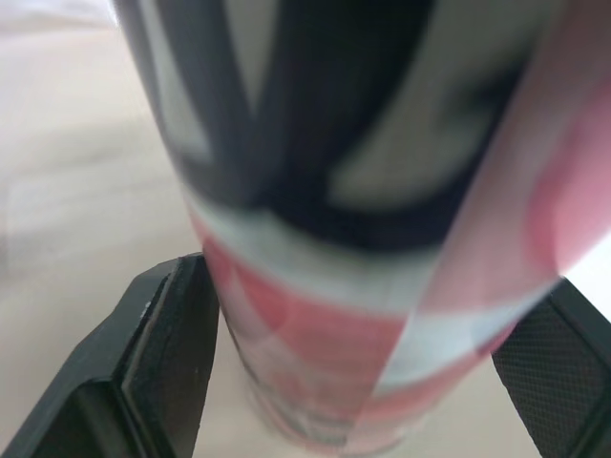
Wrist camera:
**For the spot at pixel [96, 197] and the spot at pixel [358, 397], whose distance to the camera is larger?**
the spot at pixel [96, 197]

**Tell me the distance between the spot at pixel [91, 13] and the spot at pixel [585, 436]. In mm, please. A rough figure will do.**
349 mm

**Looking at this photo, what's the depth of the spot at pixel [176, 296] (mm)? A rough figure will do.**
68 mm

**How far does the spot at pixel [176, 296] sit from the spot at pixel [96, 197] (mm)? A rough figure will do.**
116 mm

